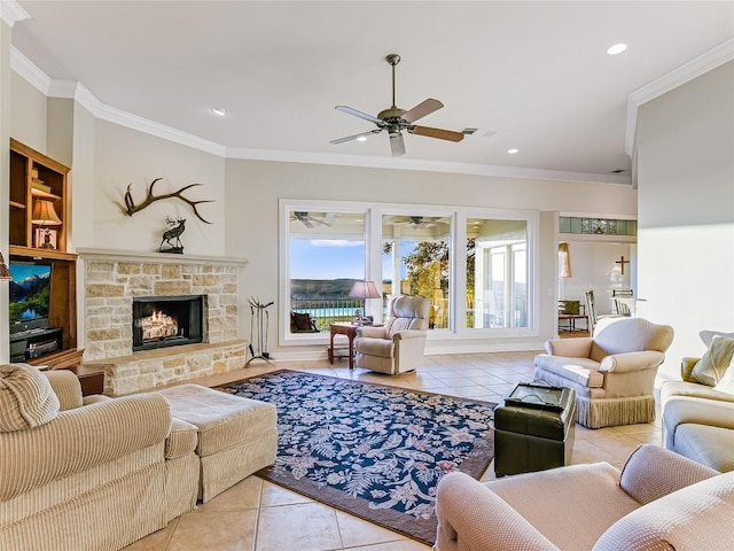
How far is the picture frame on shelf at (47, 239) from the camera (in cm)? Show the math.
Opposite edges: (34, 238), (57, 238)
Actual size ≈ 21.0 cm
Size in pixels = 57 - 34 = 23 px
Focal length ≈ 400 px
Depth = focal length · actual size / size in pixels = 400 · 21.0 / 23 = 365.2 cm
